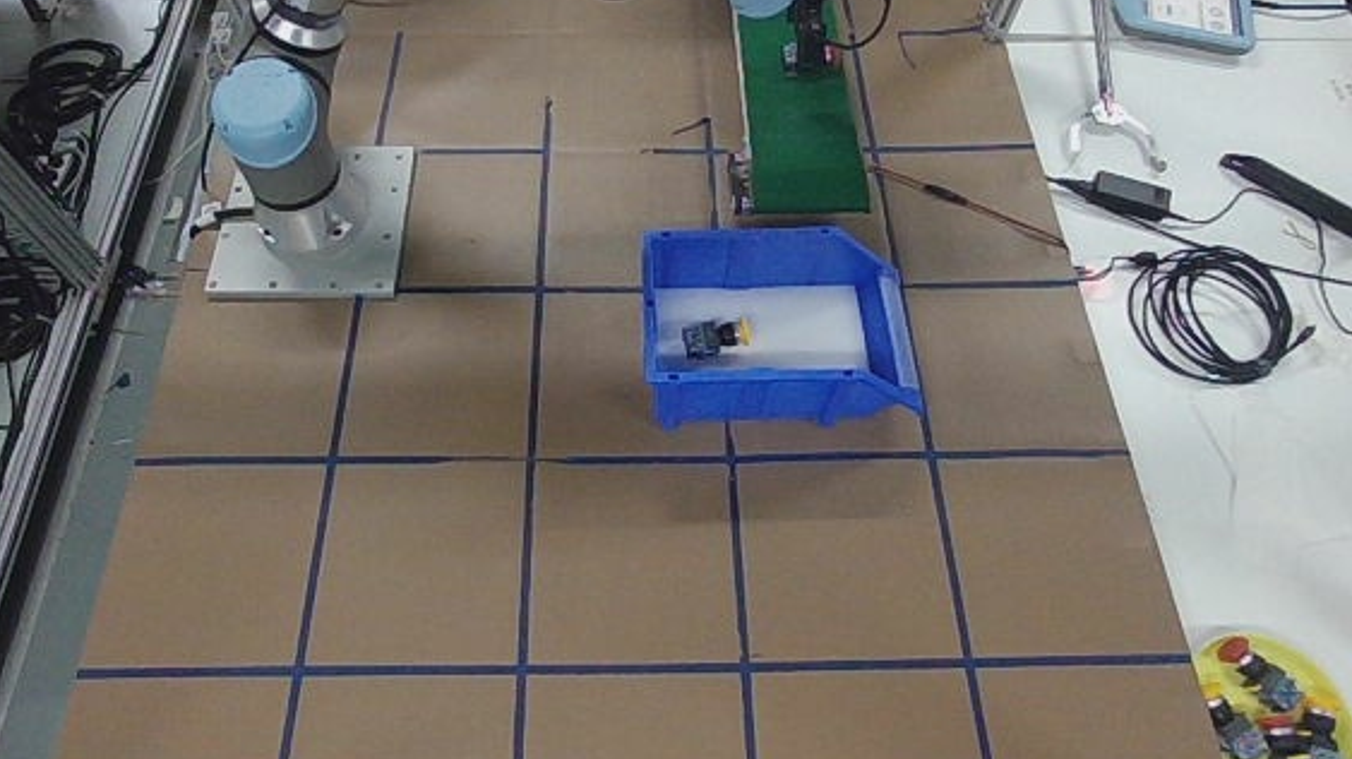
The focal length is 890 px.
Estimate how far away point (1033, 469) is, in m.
1.044
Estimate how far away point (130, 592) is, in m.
0.987
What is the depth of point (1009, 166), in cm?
126.9
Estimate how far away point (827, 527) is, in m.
1.018
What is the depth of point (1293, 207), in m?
1.326
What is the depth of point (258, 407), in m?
1.094
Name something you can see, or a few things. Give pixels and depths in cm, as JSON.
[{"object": "yellow mushroom push button", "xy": [702, 339], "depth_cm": 108.1}, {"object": "coiled black cable", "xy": [1216, 313], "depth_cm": 123.8}, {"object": "yellow plate of buttons", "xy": [1283, 724], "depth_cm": 94.9}, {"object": "black power adapter", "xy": [1113, 190], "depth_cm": 132.5}]
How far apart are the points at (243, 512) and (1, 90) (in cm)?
186.5
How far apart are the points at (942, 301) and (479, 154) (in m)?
0.679
